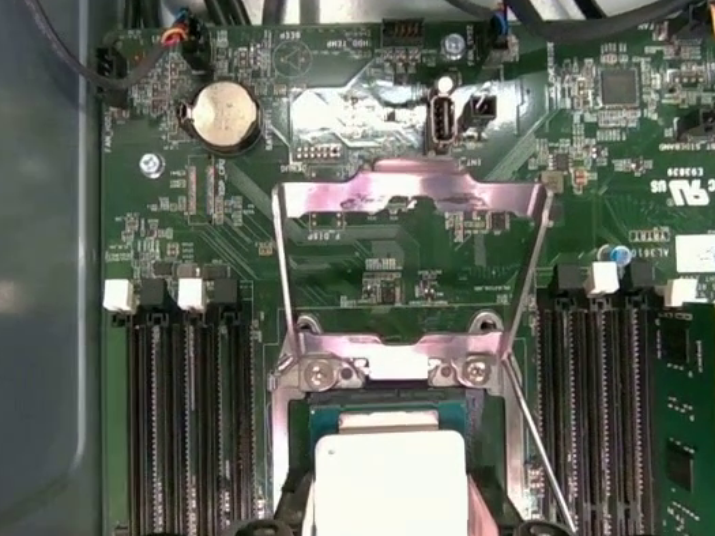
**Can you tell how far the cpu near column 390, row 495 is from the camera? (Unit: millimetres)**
142 mm

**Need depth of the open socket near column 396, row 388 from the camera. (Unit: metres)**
0.16 m

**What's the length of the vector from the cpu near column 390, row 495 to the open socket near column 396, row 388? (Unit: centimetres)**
3 cm

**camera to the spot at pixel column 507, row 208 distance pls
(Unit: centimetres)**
16 cm

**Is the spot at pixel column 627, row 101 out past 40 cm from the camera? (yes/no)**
no

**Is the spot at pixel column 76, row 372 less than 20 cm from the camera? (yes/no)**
yes

